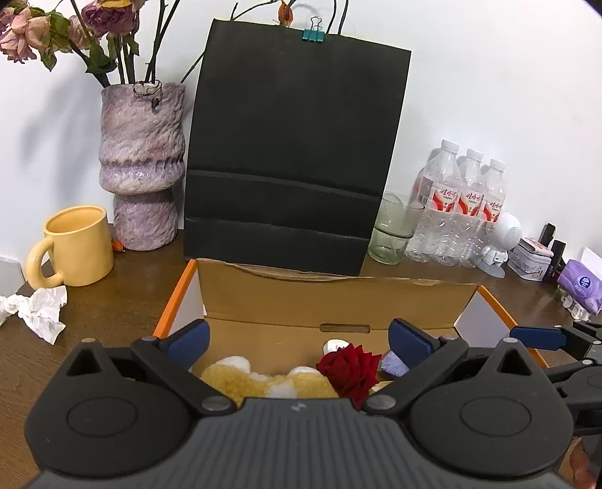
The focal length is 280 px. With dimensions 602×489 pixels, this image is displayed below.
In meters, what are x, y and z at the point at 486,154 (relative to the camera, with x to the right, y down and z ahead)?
(0.372, -0.193, 0.447)

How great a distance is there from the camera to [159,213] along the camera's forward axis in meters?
0.37

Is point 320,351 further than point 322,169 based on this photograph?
No

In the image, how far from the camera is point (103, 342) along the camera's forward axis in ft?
0.72

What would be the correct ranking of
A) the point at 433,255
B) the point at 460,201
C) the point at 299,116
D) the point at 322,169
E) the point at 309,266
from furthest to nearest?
the point at 433,255 → the point at 460,201 → the point at 309,266 → the point at 322,169 → the point at 299,116

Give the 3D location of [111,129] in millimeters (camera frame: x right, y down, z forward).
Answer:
(-240, -155, 274)

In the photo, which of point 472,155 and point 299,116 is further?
point 472,155

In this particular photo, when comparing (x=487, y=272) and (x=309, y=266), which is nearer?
(x=309, y=266)

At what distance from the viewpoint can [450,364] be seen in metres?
0.07

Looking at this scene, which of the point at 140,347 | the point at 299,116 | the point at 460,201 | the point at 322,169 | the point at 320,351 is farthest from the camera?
the point at 460,201

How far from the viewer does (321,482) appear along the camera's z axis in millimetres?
36

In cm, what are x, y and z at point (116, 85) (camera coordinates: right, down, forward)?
(-22.6, -20.4, 24.5)

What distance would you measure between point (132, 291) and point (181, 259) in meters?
0.10

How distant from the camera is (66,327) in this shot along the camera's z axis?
216mm

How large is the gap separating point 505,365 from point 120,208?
0.44 meters

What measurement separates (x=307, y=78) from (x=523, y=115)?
1.596 ft

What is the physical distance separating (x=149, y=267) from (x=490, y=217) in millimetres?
586

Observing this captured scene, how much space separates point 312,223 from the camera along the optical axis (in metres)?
0.37

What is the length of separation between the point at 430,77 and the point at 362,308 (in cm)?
40.3

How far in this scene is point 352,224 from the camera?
371mm

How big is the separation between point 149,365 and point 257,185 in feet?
0.96

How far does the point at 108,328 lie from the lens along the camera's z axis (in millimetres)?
236

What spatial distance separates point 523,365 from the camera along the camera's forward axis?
0.213 ft
